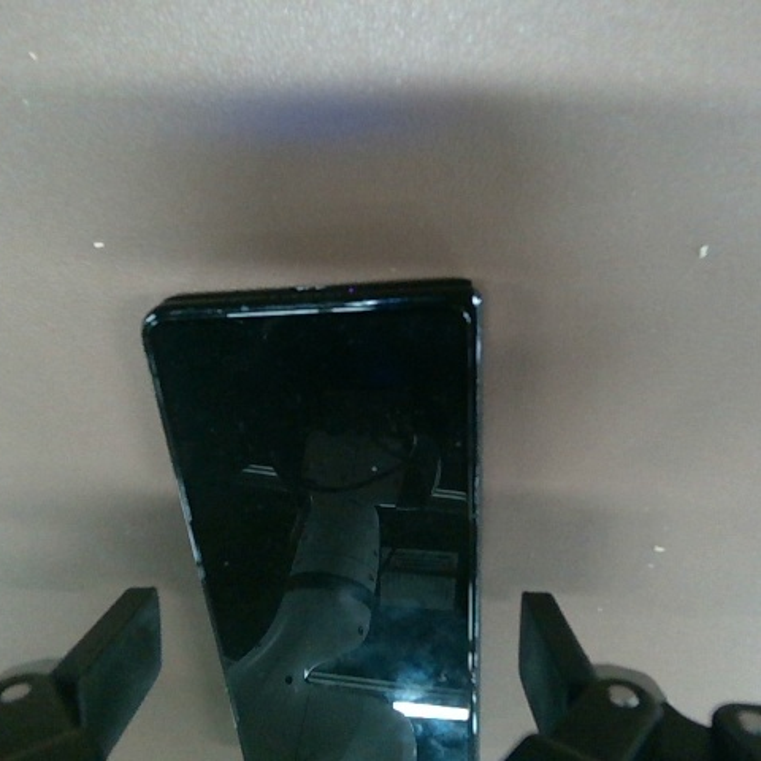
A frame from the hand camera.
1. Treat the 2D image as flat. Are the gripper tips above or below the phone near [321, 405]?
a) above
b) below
b)
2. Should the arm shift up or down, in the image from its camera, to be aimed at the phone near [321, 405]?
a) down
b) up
b)
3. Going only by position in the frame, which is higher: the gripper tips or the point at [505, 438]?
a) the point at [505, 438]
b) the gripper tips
a)
